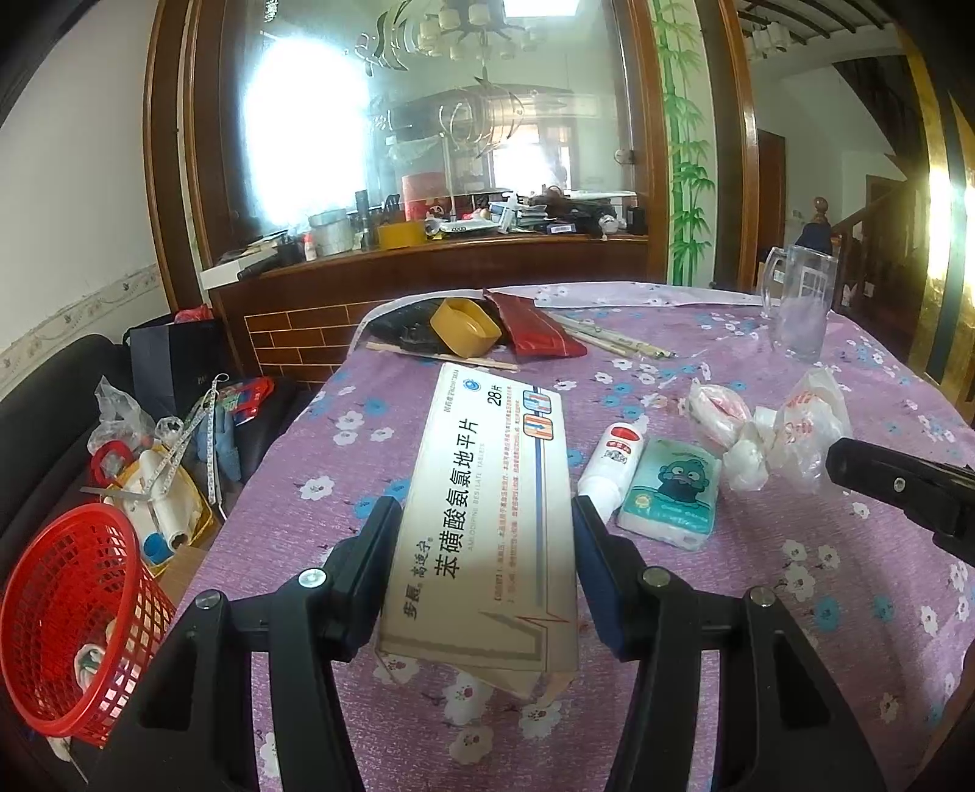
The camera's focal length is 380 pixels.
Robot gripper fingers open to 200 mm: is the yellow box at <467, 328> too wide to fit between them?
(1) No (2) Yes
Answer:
(1)
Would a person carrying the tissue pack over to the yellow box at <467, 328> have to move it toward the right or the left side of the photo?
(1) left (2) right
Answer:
(1)
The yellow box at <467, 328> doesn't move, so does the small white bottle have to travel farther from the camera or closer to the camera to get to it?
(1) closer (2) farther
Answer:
(2)
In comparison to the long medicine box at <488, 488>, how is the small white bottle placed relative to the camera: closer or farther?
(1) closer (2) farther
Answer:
(2)
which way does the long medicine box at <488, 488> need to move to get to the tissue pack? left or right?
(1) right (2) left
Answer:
(1)
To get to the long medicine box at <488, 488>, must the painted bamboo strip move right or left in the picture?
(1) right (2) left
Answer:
(2)
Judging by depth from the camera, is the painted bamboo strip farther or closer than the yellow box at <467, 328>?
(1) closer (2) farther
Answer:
(2)
